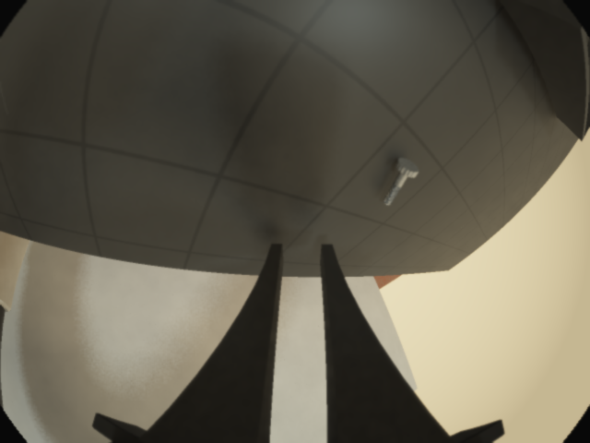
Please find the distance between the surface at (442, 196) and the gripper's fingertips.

9.5 cm

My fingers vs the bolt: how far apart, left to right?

3.9 cm to the right

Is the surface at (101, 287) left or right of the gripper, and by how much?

25.5 cm to the left

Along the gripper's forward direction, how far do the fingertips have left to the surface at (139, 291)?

5.4 cm

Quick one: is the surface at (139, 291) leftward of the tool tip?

yes

